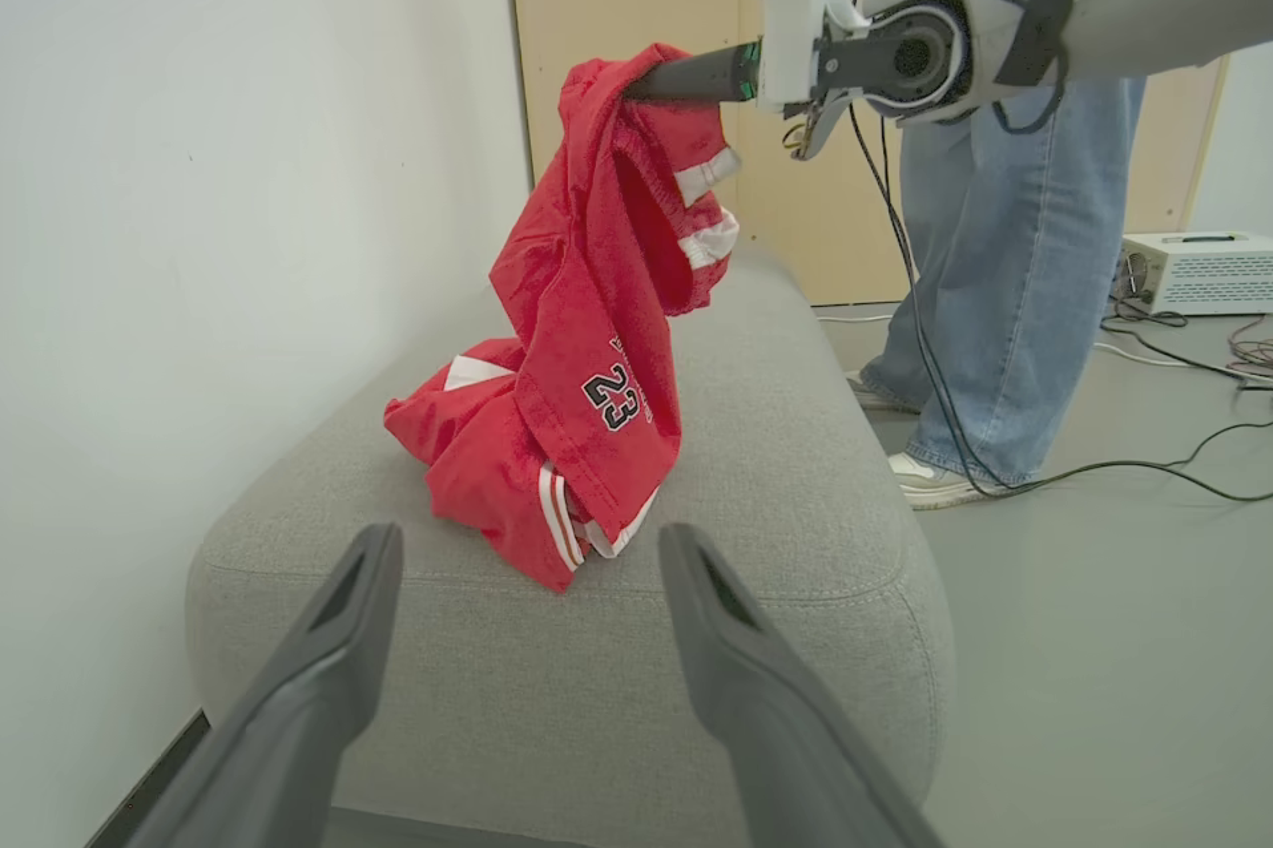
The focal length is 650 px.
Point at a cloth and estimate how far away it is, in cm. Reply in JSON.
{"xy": [1014, 198], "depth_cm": 80.9}
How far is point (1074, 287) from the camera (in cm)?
82.4
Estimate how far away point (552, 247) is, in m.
0.395
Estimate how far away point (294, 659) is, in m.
0.082
